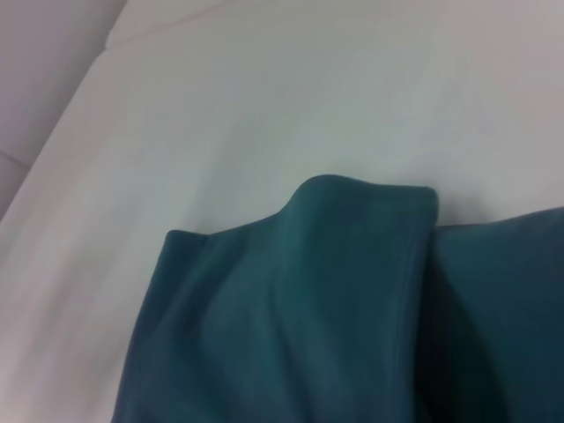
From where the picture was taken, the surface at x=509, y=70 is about 30 centimeters away.
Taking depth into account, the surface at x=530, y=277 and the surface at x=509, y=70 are 14 centimeters apart.
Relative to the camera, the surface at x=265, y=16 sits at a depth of 53 centimeters.
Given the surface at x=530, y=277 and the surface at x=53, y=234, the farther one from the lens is the surface at x=53, y=234.
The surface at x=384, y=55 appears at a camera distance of 38 centimeters.
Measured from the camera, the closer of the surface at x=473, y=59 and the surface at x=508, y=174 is the surface at x=508, y=174.
